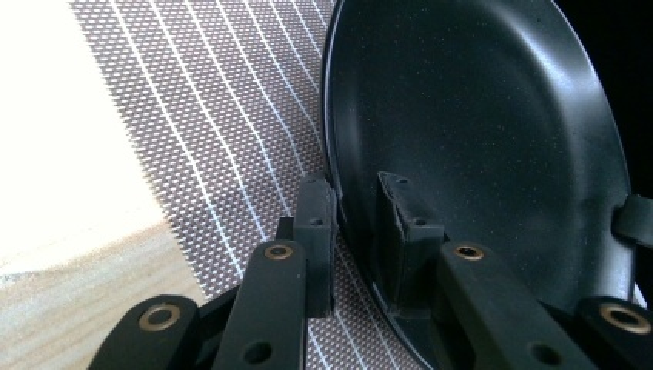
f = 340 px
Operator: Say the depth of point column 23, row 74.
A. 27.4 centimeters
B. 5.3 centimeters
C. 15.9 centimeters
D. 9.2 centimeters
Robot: D
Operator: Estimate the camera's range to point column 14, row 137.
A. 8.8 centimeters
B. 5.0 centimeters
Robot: A
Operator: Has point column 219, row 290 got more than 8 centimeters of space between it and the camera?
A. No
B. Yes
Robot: B
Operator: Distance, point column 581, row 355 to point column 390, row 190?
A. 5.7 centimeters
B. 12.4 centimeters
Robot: A
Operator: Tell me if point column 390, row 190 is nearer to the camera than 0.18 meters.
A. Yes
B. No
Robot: A
